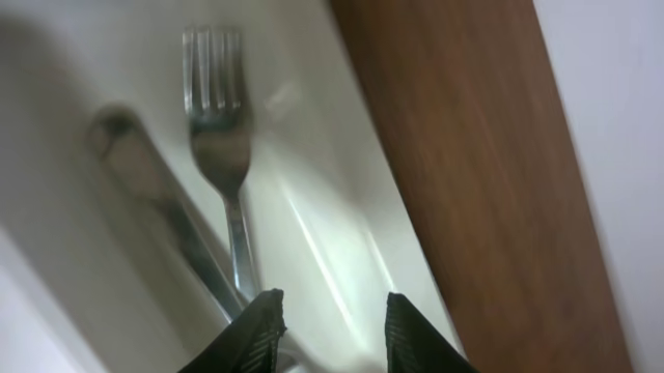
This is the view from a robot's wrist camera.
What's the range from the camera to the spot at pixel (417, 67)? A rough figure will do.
20 centimetres.
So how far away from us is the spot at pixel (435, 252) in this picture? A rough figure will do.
21 centimetres.
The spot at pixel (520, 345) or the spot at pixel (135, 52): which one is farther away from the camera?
The spot at pixel (520, 345).
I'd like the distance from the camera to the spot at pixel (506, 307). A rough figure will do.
24 centimetres.
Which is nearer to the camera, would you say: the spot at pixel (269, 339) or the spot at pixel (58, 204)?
The spot at pixel (269, 339).
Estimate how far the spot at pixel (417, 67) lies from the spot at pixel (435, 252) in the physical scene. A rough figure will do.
12 centimetres.
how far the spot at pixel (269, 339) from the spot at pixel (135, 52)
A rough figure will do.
12 centimetres.
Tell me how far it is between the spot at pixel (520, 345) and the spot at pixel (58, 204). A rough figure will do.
30 centimetres.
